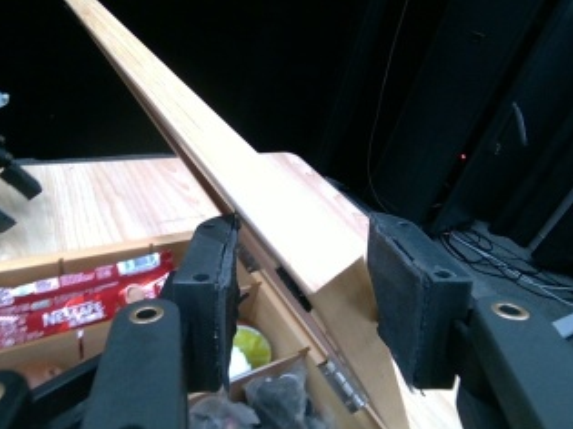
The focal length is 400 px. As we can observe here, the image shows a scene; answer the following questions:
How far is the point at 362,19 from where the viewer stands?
1408 millimetres

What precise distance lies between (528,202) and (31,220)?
2213mm

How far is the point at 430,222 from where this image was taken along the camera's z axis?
5.808 ft

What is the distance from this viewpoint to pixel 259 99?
1.530 meters

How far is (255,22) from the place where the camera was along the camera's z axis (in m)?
1.342

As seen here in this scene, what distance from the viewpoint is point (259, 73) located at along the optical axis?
57.64 inches

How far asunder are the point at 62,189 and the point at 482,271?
1.771 metres

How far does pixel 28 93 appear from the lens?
3.729 feet

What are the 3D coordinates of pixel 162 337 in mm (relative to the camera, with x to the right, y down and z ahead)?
(-19, 19, 61)

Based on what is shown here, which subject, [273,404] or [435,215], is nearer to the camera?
[273,404]

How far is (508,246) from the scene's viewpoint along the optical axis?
2.058 metres

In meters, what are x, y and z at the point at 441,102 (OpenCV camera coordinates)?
(0.582, -0.423, 1.519)

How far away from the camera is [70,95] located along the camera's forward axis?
120.3cm

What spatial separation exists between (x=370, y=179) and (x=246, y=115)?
2.056 ft

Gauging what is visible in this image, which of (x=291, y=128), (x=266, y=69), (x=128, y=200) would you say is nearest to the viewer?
(x=128, y=200)

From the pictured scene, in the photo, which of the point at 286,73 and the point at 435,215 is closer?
the point at 286,73

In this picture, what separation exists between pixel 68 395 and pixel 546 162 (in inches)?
89.85
